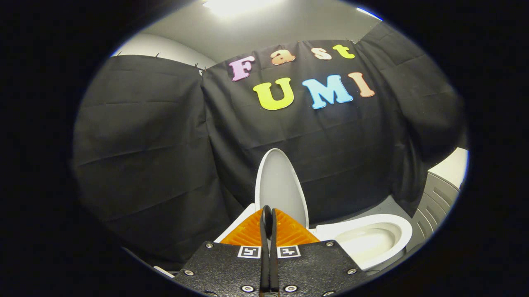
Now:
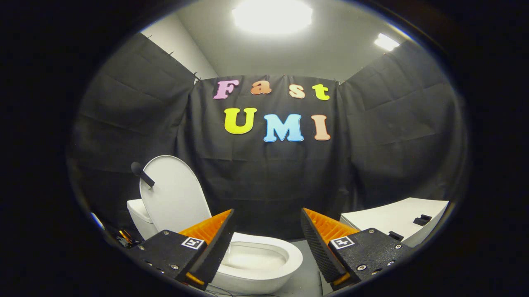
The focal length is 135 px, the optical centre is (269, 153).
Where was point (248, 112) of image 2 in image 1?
[282, 83]
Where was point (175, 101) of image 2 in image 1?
[189, 97]
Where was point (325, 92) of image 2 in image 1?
[348, 51]
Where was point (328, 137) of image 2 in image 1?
[372, 92]
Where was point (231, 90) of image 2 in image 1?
[250, 67]
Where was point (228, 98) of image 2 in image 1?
[251, 76]
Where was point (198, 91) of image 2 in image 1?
[210, 80]
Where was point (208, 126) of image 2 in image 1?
[242, 111]
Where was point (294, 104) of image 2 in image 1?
[326, 66]
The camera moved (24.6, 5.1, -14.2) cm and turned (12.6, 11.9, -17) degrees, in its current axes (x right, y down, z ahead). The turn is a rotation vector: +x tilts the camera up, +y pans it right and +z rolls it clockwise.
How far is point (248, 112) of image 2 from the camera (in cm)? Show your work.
Same point in image 1: (282, 83)
Lens distortion: too large to triangulate
Estimated depth: about 123.4 cm
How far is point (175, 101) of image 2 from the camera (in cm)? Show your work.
Same point in image 1: (189, 97)
Lens distortion: too large to triangulate
Estimated depth: about 106.7 cm
